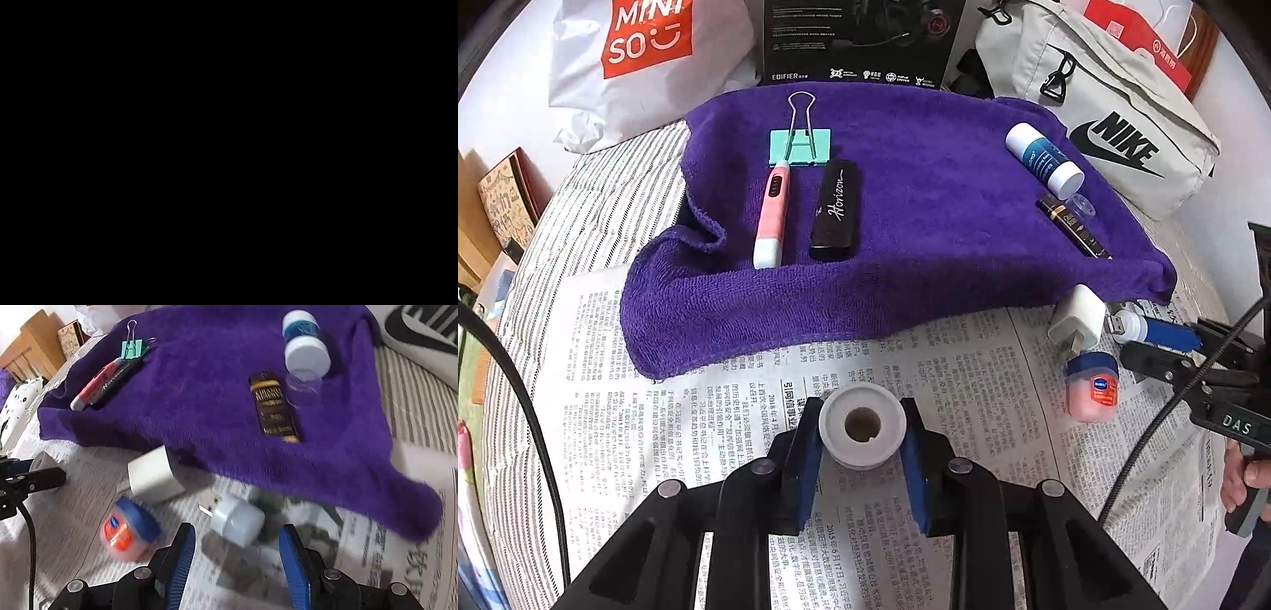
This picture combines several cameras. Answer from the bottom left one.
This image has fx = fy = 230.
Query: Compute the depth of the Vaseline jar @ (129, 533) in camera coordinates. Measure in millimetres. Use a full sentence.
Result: The depth of the Vaseline jar @ (129, 533) is 120 millimetres.
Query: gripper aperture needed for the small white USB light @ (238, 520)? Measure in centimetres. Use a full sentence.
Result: The breadth of the small white USB light @ (238, 520) is about 2.3 centimetres.
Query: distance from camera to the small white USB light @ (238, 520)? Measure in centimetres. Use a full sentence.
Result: From where the picture was taken, the small white USB light @ (238, 520) is about 11.5 centimetres away.
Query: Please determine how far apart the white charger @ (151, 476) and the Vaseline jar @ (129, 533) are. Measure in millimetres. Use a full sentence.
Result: The distance of the white charger @ (151, 476) from the Vaseline jar @ (129, 533) is about 36 millimetres.
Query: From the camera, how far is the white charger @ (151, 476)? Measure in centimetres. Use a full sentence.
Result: Seen from the camera, the white charger @ (151, 476) lies at a depth of 13.1 centimetres.
